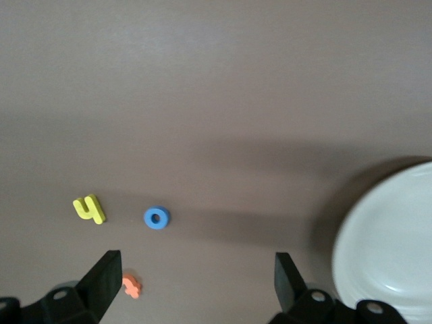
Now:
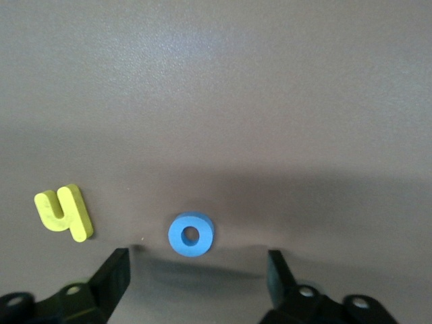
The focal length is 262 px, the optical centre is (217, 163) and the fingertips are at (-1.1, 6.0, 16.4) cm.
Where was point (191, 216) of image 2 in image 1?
[155, 208]
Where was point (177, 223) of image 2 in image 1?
[148, 213]
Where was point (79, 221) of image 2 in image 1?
[97, 213]
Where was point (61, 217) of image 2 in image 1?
[88, 212]
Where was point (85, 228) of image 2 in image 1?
[101, 217]
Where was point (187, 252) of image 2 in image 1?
[155, 227]
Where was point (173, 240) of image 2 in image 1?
[147, 221]
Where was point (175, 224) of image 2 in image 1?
[147, 213]
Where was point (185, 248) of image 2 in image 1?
[154, 225]
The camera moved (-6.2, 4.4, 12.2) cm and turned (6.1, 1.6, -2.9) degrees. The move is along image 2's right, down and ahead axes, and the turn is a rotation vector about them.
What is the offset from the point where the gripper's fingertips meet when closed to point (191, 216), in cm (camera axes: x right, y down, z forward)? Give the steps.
In image 1: (155, 208)
Lens distortion: small
With the camera's turn undone = (155, 208) rotated by (-6.1, -1.6, 2.9) degrees = (143, 234)
Shift in x = 143 − 191 = -48 px
Pixels from centre = 143 − 217 = -74 px
Depth = (focal length × move right − pixels from centre × move ahead) ÷ shift = (262 × (-6.2) − (-74) × 12.2) ÷ (-48) = (-1624.4 − (-902.8)) ÷ (-48) = -721.6 ÷ (-48) = 15.0 cm
Right of the camera = (x − centre x) × depth ÷ focal length = (191 − 217) × 15.0 ÷ 262 = -1.5 cm
Down from the camera = (y − centre y) × depth ÷ focal length = (216 − 163) × 15.0 ÷ 262 = 3.0 cm
From the fingertips = (right, down, depth) − fingertips = (-1.5, 3.0, 15.0) − (-1.1, 6.0, 16.4) = (-0.4, -3.0, -1.4) cm
Between the fingers? no
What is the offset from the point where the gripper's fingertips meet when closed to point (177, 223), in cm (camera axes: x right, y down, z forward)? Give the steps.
In image 1: (148, 213)
Lens distortion: small
With the camera's turn undone = (148, 213) rotated by (-6.1, -1.6, 2.9) degrees = (135, 239)
Shift in x = 135 − 177 = -42 px
Pixels from centre = 135 − 217 = -82 px
Depth = (focal length × move right − pixels from centre × move ahead) ÷ shift = (262 × (-6.2) − (-82) × 12.2) ÷ (-42) = (-1624.4 − (-1000.4)) ÷ (-42) = -624 ÷ (-42) = 14.9 cm
Right of the camera = (x − centre x) × depth ÷ focal length = (177 − 217) × 14.9 ÷ 262 = -2.3 cm
Down from the camera = (y − centre y) × depth ÷ focal length = (223 − 163) × 14.9 ÷ 262 = 3.4 cm
From the fingertips = (right, down, depth) − fingertips = (-2.3, 3.4, 14.9) − (-1.1, 6.0, 16.4) = (-1.2, -2.6, -1.5) cm
Between the fingers? no
